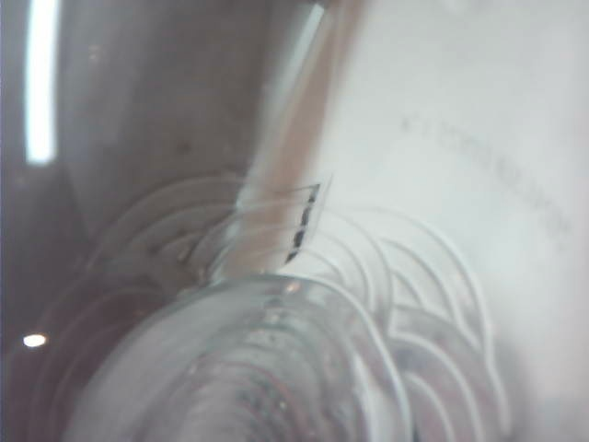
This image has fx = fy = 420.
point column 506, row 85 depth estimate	262 mm
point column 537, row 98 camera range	239 mm
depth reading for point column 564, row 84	228 mm
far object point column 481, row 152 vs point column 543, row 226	Point column 481, row 152
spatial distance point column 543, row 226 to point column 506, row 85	106 mm
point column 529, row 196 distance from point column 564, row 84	69 mm
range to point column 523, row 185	219 mm
